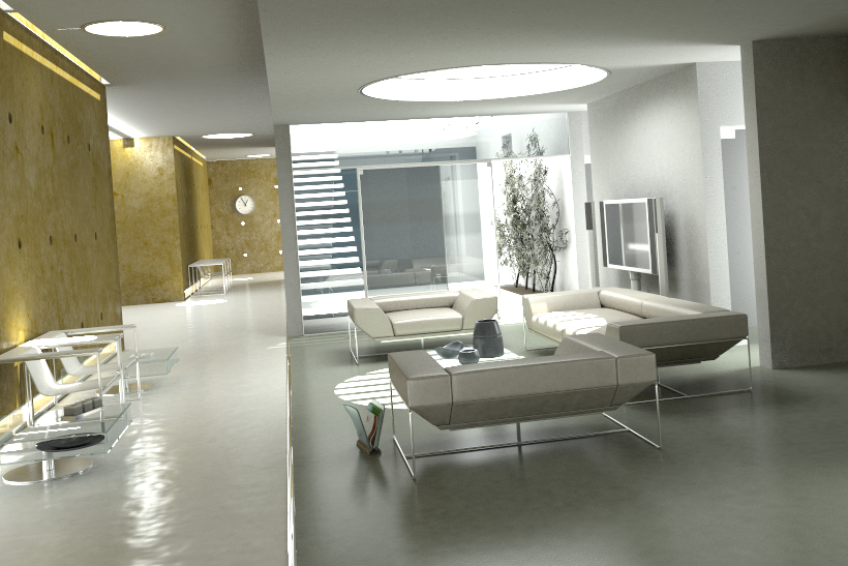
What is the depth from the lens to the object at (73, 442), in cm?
570.6
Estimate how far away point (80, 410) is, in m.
6.008
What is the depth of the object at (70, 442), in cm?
570.6
